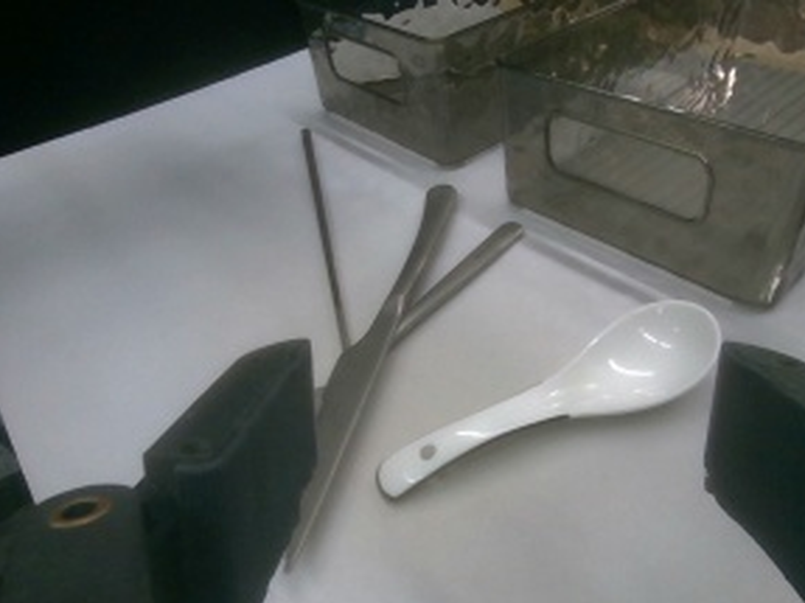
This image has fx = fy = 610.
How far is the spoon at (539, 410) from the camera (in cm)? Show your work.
True span ≈ 13.7 cm
Opposite edges: (382, 490), (715, 323)
Span in the image = √((715 - 382)² + (490 - 323)²) = 373 px
Distance = focal length × true span / span in the image = 610 × 13.7 / 373 = 22.4 cm
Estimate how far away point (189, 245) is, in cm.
34.0
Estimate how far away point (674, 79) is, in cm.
40.7
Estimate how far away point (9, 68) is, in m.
1.033
